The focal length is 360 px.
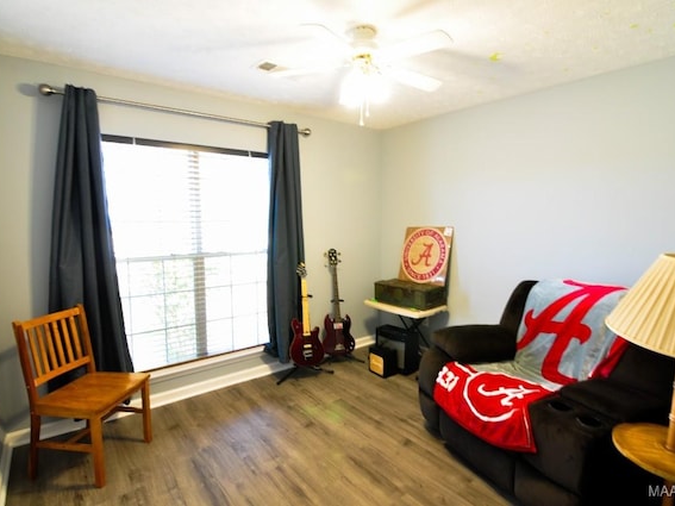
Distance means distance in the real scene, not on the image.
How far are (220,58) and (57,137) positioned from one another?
1.14 m

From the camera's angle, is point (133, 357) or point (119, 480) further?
point (133, 357)

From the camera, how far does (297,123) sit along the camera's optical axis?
3.27 metres

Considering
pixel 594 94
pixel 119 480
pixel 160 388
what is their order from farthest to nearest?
pixel 160 388
pixel 594 94
pixel 119 480

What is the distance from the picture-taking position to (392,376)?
3.19 metres

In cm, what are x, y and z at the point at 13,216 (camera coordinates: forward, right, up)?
(219, -193, 22)

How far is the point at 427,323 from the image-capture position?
11.6 ft

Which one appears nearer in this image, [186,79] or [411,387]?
[186,79]

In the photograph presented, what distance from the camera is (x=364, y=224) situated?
3843mm

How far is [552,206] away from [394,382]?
6.14 feet

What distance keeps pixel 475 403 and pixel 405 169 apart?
2.42 meters

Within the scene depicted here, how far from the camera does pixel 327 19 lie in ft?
5.59

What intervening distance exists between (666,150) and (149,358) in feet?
12.0

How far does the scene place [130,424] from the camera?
2495 mm

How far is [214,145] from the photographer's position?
2880 mm

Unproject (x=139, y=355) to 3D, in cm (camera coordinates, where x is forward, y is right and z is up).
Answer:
(268, -145, -75)

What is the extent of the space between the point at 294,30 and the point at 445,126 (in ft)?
6.14

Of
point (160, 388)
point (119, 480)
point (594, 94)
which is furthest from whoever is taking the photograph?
point (160, 388)

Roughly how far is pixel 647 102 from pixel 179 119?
122 inches

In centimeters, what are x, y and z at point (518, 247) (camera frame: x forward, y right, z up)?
(283, 143, 5)

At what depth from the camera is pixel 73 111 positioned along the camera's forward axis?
2.23 m

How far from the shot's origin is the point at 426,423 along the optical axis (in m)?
2.45

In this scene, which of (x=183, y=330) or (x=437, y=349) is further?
(x=183, y=330)
